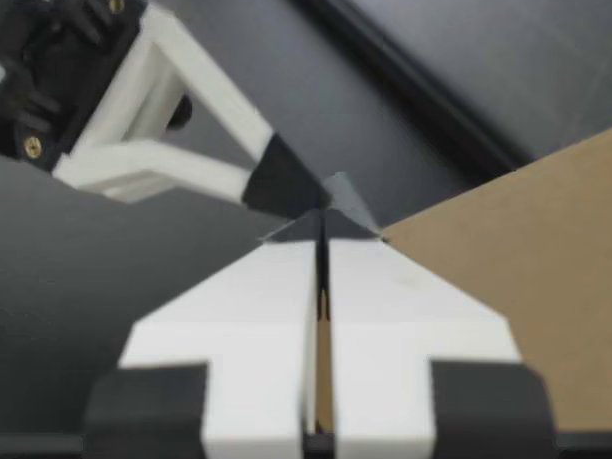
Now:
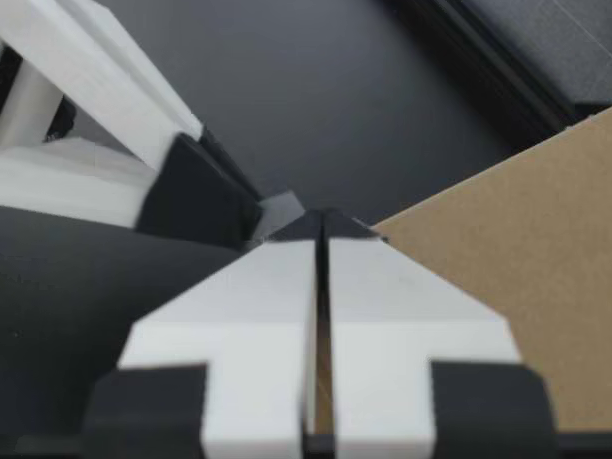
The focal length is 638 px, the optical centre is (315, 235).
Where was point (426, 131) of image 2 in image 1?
[429, 194]
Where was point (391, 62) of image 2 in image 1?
[399, 142]
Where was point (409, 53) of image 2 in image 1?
[413, 135]
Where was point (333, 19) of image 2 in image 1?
[351, 109]
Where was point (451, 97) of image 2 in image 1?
[448, 168]
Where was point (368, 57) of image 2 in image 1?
[380, 138]
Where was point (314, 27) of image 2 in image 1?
[336, 115]
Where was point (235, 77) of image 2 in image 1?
hidden
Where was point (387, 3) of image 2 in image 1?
[394, 97]
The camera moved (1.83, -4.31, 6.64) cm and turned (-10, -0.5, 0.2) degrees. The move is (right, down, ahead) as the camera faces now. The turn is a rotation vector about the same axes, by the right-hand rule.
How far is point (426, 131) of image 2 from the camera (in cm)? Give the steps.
Match in image 1: (429, 194)
Lens distortion: small
Corrected for the turn = (429, 194) rotated by (10, 0.5, -0.2) degrees = (438, 79)
Parallax in y = 79 − 131 = -52 px
Pixels from centre = 79 − 235 = -156 px
Depth = (focal length × move down − pixels from centre × move ahead) / parallax = (638 × (-4.31) − (-156) × 6.64) / (-52) = (-2749.78 − (-1035.84)) / (-52) = -1713.94 / (-52) = 33.0 cm
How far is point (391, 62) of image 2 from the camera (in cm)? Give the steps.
Match in image 1: (399, 142)
Lens distortion: small
Corrected for the turn = (399, 142) rotated by (10, 0.5, -0.2) degrees = (408, 24)
Parallax in y = 24 − 62 = -38 px
Pixels from centre = 24 − 235 = -211 px
Depth = (focal length × move down − pixels from centre × move ahead) / parallax = (638 × (-4.31) − (-211) × 6.64) / (-38) = (-2749.78 − (-1401.04)) / (-38) = -1348.74 / (-38) = 35.5 cm
